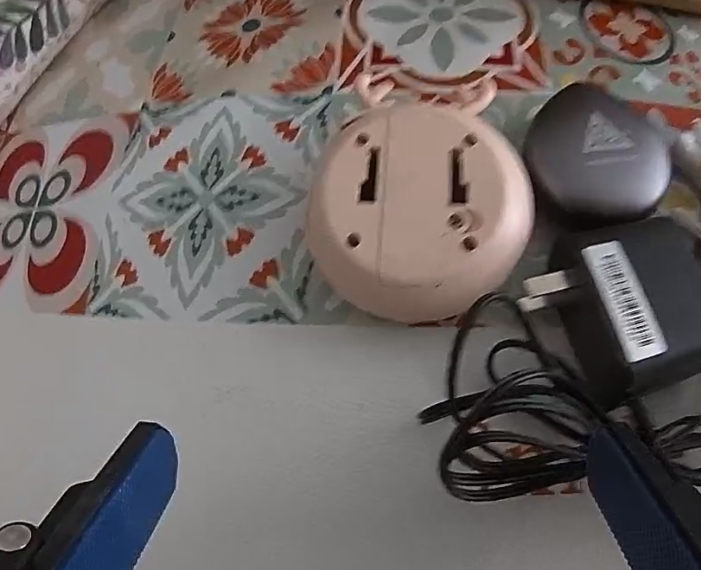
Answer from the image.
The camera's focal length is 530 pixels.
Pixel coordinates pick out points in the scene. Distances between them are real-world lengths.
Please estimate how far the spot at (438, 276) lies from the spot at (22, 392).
Roughly 174 mm.
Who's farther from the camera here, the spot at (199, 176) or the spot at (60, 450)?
The spot at (199, 176).
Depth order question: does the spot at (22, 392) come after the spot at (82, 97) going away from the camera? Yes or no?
No.
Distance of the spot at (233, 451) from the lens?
Roughly 170 mm.
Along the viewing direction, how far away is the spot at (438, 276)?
Roughly 149 mm.
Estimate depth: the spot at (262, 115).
Roughly 218 mm.
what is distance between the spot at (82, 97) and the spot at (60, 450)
Roughly 176 mm.
